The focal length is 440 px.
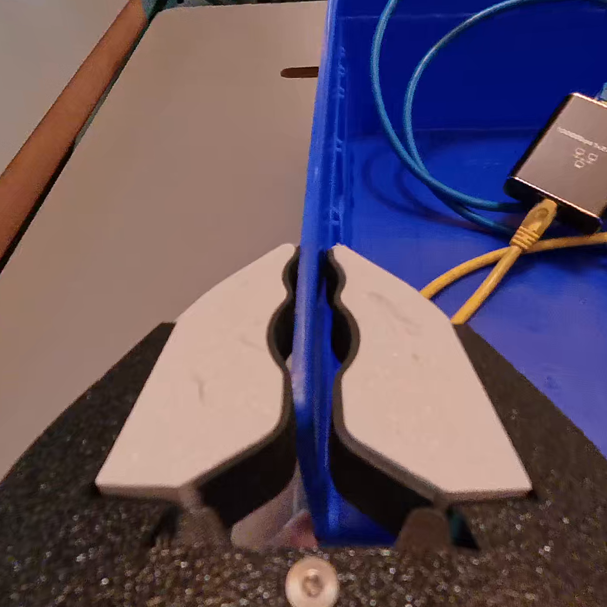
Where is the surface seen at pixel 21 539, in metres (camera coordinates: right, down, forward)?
(-0.036, 0.030, 0.059)

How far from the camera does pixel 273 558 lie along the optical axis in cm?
5.3

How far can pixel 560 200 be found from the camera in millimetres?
213

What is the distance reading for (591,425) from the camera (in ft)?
0.604

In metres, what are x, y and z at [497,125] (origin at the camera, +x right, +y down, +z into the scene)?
(0.140, -0.129, 0.303)

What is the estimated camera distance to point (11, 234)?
0.936ft

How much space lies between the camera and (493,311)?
219mm

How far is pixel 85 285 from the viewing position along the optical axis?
255mm

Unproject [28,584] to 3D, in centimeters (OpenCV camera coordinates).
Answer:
(-3.3, 3.4, 5.5)

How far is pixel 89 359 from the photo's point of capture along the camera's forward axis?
225 millimetres

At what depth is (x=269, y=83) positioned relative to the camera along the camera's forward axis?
15.01 inches

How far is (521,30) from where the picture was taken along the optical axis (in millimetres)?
262
